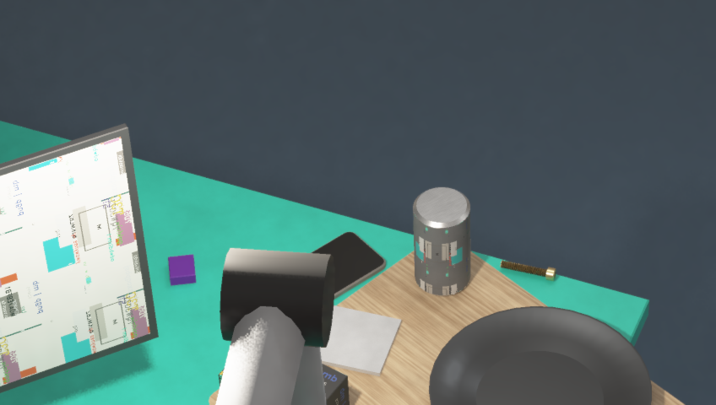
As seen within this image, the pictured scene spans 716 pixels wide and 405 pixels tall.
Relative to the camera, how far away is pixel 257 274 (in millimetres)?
1912

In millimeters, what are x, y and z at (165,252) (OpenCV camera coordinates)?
(-233, 61, 2767)

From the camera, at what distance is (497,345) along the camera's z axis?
2629 mm

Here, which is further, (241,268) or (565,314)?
(565,314)

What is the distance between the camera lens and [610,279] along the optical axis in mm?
3880

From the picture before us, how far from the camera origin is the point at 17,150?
290.4 cm

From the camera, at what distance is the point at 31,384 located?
2.626 meters

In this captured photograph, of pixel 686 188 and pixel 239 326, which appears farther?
pixel 686 188

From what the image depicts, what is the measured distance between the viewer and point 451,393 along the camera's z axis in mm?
2575

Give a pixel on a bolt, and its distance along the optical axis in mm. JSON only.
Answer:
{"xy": [530, 270], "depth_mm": 2710}

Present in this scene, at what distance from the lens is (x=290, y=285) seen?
1.906 meters

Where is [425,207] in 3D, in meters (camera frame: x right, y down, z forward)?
(0.077, 0.006, 2.632)

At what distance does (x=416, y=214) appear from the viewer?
2628mm

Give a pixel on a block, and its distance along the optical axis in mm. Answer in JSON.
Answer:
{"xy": [181, 269], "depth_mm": 2725}

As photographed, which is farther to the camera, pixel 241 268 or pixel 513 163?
pixel 513 163

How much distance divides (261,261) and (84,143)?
39.5 cm

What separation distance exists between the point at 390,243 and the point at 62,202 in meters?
0.580

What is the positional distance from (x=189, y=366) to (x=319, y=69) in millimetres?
1711

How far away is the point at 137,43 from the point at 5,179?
2.139 m
